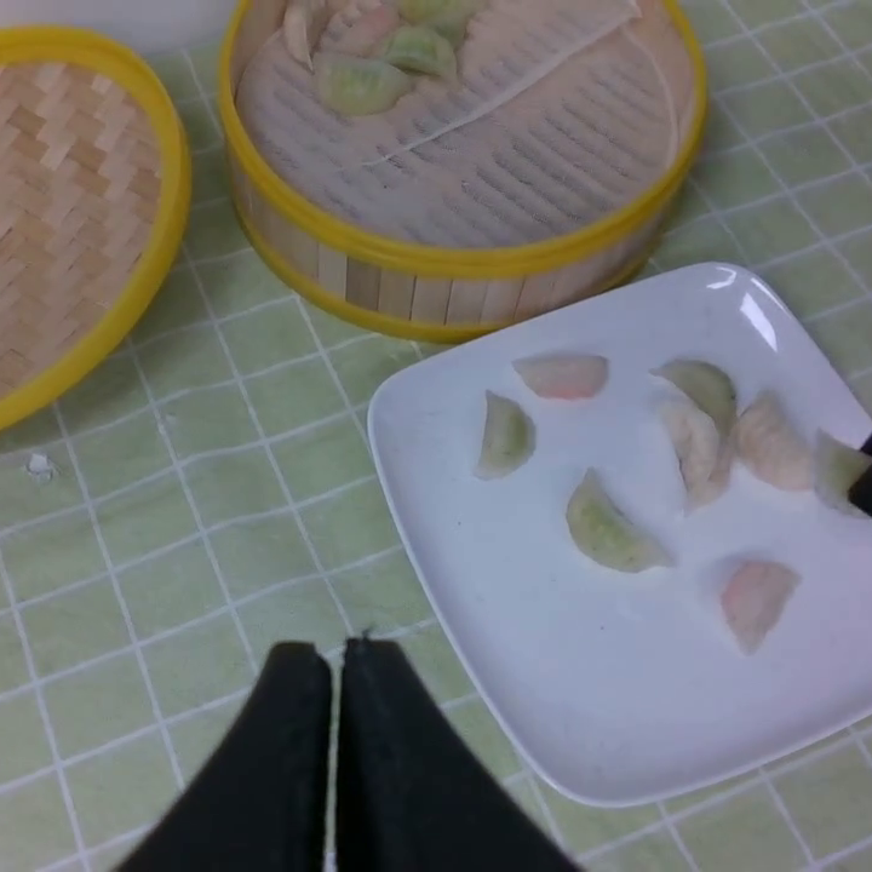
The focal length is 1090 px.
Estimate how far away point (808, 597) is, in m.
0.510
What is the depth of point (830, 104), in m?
0.663
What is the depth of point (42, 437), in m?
0.562
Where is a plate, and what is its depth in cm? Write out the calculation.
Location: (631, 700)
Edges: (567, 309), (788, 752)
Span in the image = √((788 − 567)² + (752 − 309)²) = 495 px
True span ≈ 23.8 cm
Distance = focal length × true span / span in the image = 1090 × 23.8 / 495 = 52.4 cm
